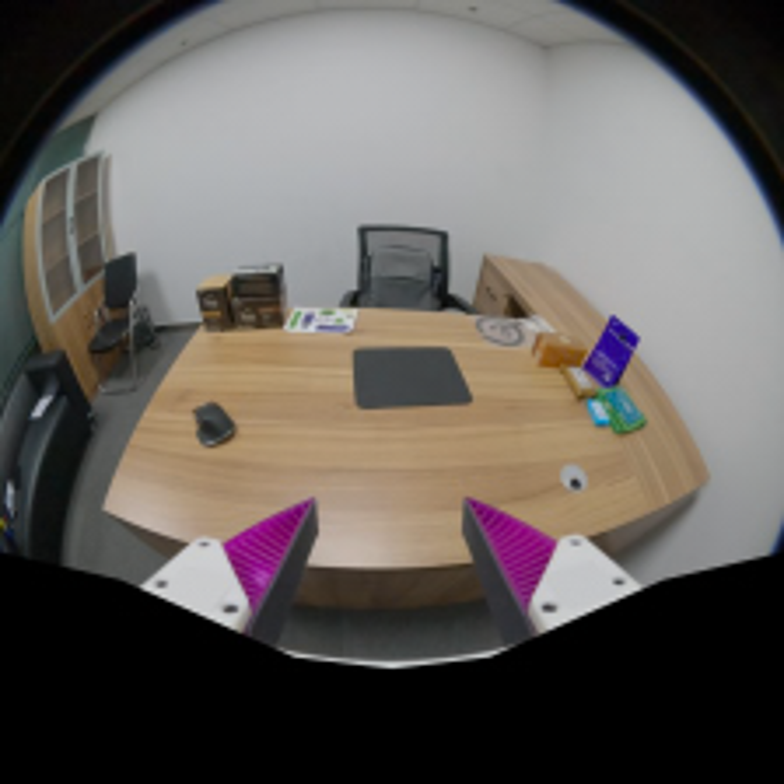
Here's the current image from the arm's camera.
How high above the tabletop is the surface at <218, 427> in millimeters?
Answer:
Its height is 27mm.
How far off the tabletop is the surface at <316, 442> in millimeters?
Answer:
It's 0mm up.
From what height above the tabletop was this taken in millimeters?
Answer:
The camera is at 454mm.
